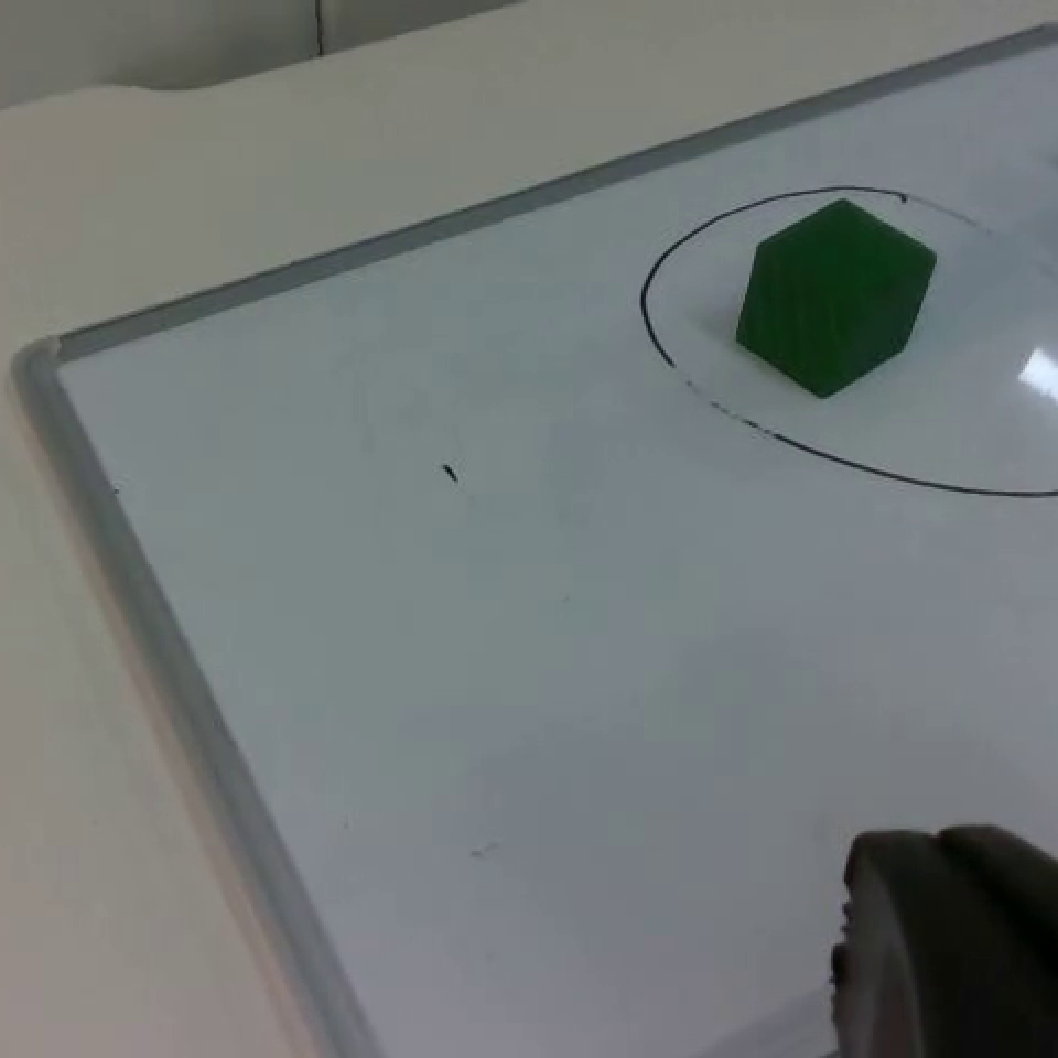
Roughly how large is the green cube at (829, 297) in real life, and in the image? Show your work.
True span ≈ 6.9 cm
Endpoints: (783, 373), (878, 219)
Apparent span = √((878 − 783)² + (373 − 219)²) = 181 px
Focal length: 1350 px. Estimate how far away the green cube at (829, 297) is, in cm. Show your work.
Distance = focal length × true span ÷ apparent span = 1350 × 6.9 ÷ 181 = 51.5 cm
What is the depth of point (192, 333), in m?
0.586
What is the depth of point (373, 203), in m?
0.647
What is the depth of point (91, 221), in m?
0.642
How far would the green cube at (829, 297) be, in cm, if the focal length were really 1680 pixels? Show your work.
Distance = focal length × true span ÷ apparent span = 1680 × 6.9 ÷ 181 = 64.0 cm
